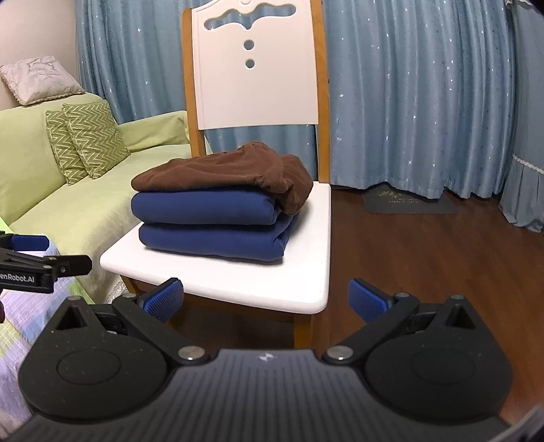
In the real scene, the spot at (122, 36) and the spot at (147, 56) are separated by 9 inches, point to point.
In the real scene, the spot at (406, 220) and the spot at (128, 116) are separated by 67 inches, point to point.
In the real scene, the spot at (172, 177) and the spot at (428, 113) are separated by 52 inches, point to point.
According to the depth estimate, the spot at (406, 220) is 44 inches from the camera.
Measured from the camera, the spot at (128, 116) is 51 inches away.
